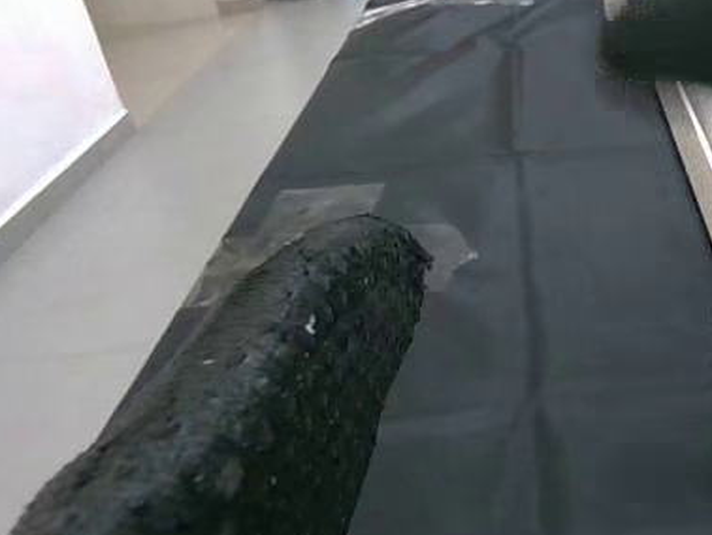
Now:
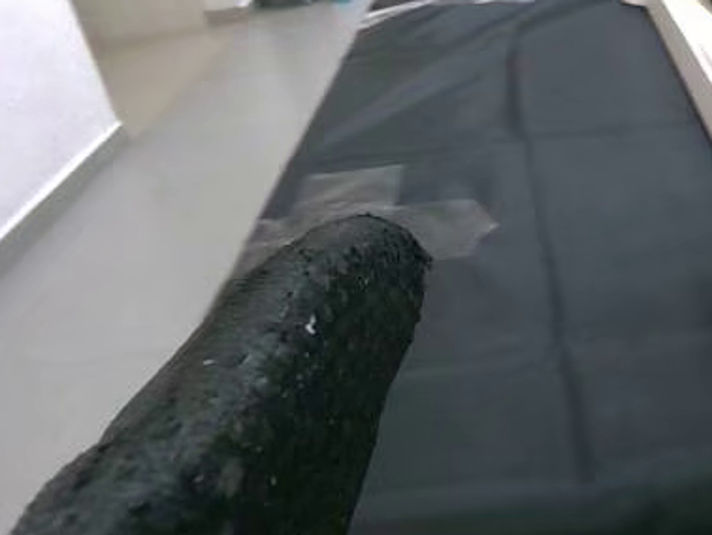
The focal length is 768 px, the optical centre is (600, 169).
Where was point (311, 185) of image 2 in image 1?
[283, 201]
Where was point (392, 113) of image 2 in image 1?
[377, 122]
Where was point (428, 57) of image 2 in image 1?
[421, 61]
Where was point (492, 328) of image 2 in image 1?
[459, 377]
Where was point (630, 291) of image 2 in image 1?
[615, 337]
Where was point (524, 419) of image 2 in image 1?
[485, 491]
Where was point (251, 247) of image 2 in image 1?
[209, 270]
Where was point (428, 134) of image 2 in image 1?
[412, 147]
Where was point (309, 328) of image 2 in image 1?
on the gripper
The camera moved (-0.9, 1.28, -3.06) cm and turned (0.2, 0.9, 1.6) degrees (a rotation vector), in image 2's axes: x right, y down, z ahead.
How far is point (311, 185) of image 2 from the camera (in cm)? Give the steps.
In image 1: (283, 201)
Lens distortion: small
With the camera's turn undone = (283, 201) rotated by (-0.2, -0.9, -1.6) degrees = (270, 213)
Shift in x = 270 − 311 = -41 px
Pixels from centre = 270 − 600 = -330 px
Depth = (focal length × move right − pixels from centre × move ahead) / shift = (768 × (-0.9) − (-330) × (-3.06)) / (-41) = (-691.2 − 1009.8) / (-41) = -1701 / (-41) = 41.5 cm
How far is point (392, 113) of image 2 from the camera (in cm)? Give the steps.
In image 1: (377, 122)
Lens distortion: small
With the camera's turn undone = (377, 122) rotated by (-0.2, -0.9, -1.6) degrees = (363, 131)
Shift in x = 363 − 392 = -29 px
Pixels from centre = 363 − 600 = -237 px
Depth = (focal length × move right − pixels from centre × move ahead) / shift = (768 × (-0.9) − (-237) × (-3.06)) / (-29) = (-691.2 − 725.22) / (-29) = -1416.42 / (-29) = 48.8 cm
